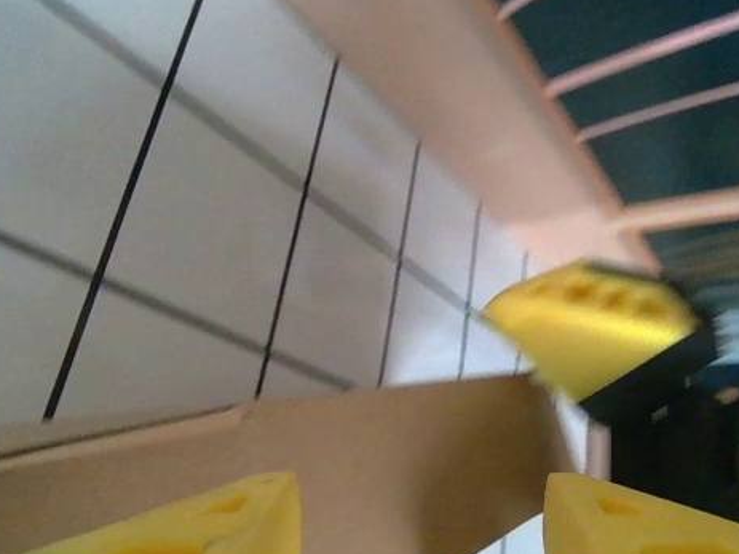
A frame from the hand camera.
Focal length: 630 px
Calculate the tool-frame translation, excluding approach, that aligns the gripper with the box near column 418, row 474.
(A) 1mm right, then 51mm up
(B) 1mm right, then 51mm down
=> (B) 1mm right, then 51mm down
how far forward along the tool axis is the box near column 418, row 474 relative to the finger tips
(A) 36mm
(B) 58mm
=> (B) 58mm
